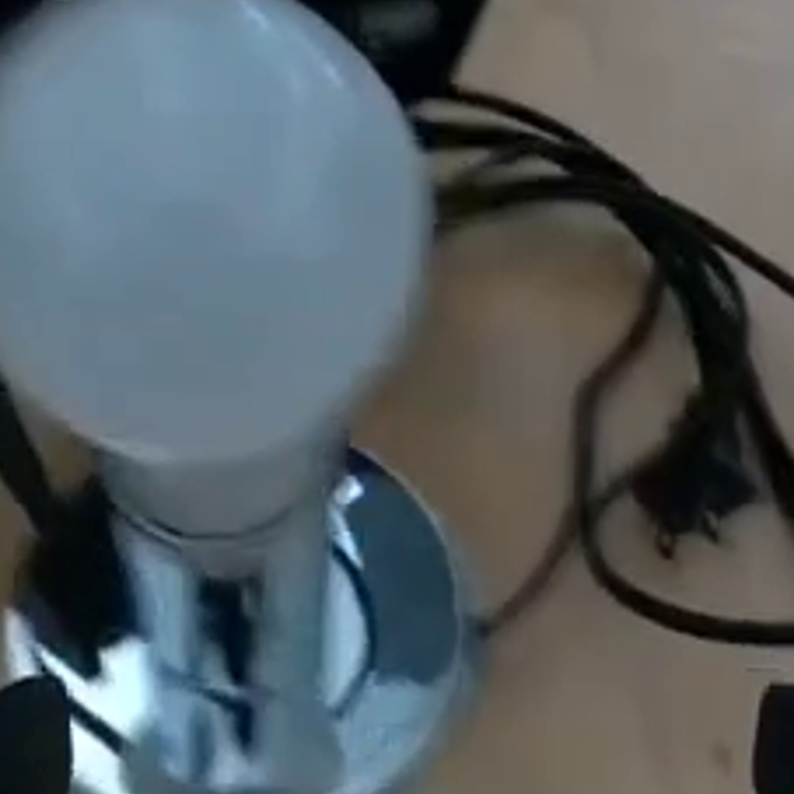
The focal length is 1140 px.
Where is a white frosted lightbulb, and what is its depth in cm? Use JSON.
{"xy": [190, 166], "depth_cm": 13.0}
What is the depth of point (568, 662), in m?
0.257
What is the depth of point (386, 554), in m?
0.258
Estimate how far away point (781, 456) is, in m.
0.279
